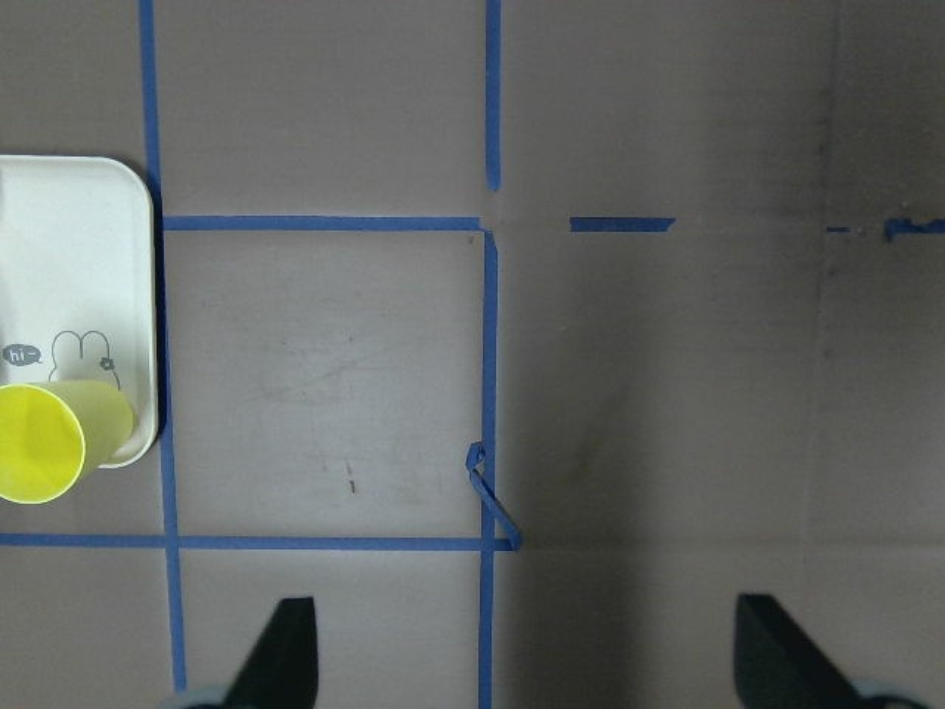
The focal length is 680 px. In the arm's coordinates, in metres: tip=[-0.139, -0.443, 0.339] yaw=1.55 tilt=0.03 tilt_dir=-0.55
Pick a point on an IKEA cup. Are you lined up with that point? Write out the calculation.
IKEA cup: at (53, 446)
Spot straight below the gripper: (499, 376)
Error right in the image ≈ -0.312 m
Error up in the image ≈ -0.044 m
Image right, in the arm's axes = (cos(yaw), sin(yaw)) = (cos(1.55), sin(1.55)) = (0.021, 1.000)
Image up, in the arm's axes = (-sin(yaw), cos(yaw)) = (-1.000, 0.021)
Move = error right * image right + error up * image up = -0.312 * (0.021, 1.000) + (-0.044) * (-1.000, 0.021) = (0.037, -0.313) m
New position = tip + move = (-0.139, -0.443) + (0.037, -0.313) = (-0.102, -0.756) m
Length of the move = sqrt(0.037^2 + (-0.313)^2) = 0.315 m
Lined up (within 0.02 m)? 0.315 >= 0.02, so no
